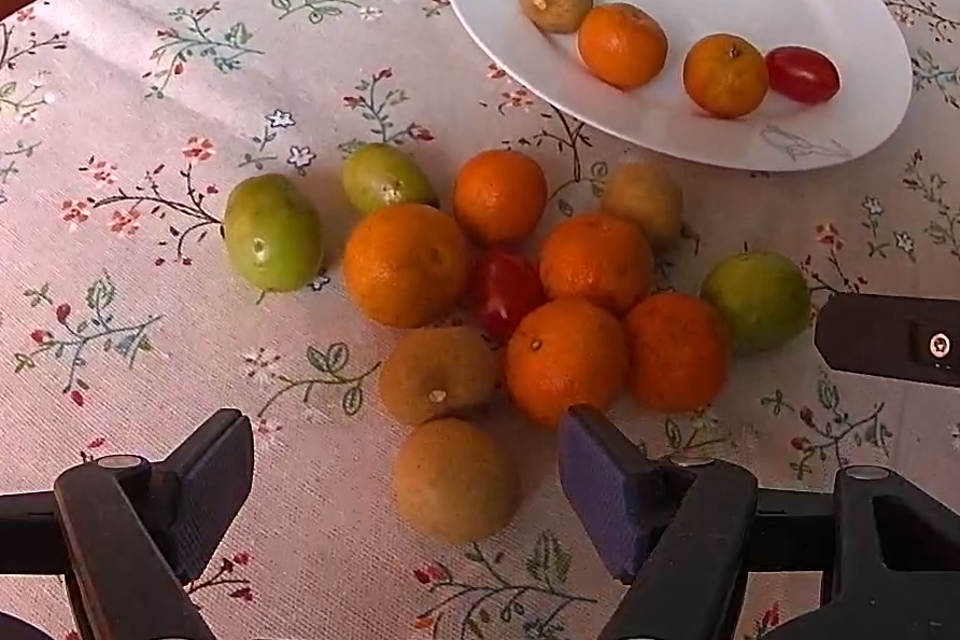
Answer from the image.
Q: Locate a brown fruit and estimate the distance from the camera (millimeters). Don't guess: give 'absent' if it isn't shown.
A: (457, 481), 169 mm
